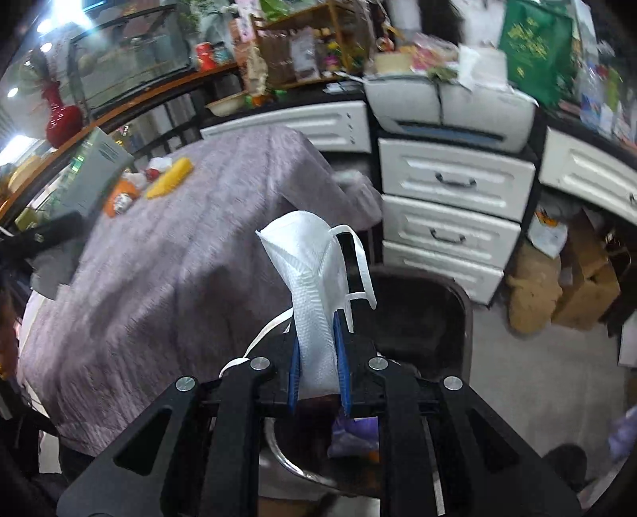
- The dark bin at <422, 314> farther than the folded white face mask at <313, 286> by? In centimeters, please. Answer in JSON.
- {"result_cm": 26.2}
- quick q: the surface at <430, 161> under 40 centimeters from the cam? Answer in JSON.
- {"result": false}
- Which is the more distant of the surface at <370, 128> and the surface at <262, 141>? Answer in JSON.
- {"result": "surface at <370, 128>"}
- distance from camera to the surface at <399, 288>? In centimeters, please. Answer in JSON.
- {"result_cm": 35.9}
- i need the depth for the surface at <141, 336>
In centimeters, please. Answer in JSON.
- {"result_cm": 15.1}
